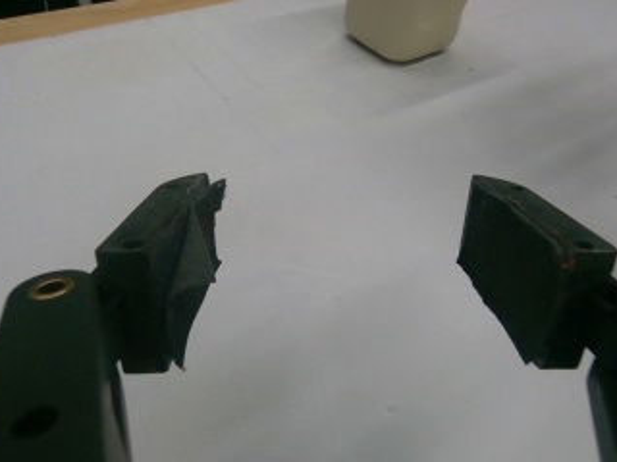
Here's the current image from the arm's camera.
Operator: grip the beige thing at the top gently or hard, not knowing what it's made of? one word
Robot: Gently
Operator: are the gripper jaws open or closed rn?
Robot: open, nothing between them
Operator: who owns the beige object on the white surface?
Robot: Can't tell who owns it from the photo.
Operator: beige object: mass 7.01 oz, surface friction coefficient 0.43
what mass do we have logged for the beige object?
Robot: The logged mass is 7.01 oz.
Operator: Estimate the real-world distance between the point at [556, 330] and the point at [405, 25]. Tell me briefly.
Robot: Straight-line distance, the point at [556, 330] to the point at [405, 25]: 11.9in.
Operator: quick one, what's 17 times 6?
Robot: 102
